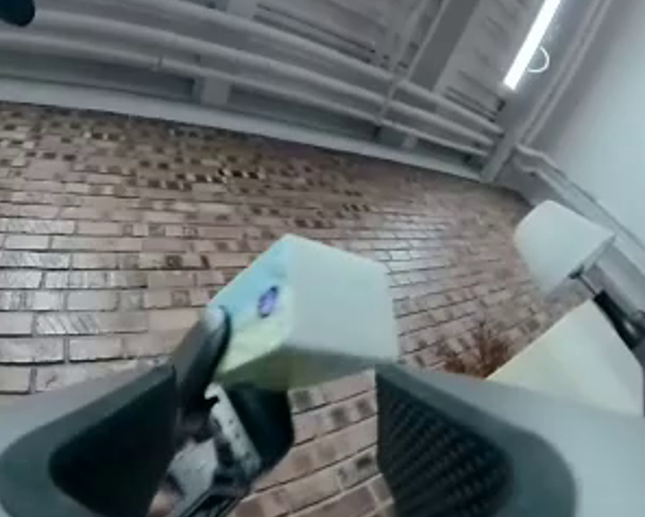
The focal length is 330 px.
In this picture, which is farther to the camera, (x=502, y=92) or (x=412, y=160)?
(x=502, y=92)

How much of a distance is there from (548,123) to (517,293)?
2536 millimetres

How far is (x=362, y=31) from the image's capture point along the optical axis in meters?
1.946

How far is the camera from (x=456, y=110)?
2.383 m

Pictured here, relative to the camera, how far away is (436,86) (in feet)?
7.547

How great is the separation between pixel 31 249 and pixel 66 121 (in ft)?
2.316

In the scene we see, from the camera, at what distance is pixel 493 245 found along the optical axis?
189.9 centimetres

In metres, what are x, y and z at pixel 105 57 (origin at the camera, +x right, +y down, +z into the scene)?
(-0.930, -0.861, 1.070)

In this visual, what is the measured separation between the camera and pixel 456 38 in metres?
2.089

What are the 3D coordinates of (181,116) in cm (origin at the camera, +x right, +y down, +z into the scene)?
(-66.5, -67.3, 137.9)

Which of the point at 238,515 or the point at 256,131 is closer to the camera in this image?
the point at 238,515

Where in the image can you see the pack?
(303, 308)

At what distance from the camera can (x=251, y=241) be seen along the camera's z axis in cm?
99.6

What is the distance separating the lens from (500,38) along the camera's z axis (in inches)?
98.15

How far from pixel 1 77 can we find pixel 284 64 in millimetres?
1560

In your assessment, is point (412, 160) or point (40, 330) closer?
point (40, 330)

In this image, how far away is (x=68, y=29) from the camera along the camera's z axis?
3.102 ft

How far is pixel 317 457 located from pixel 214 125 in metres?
1.434
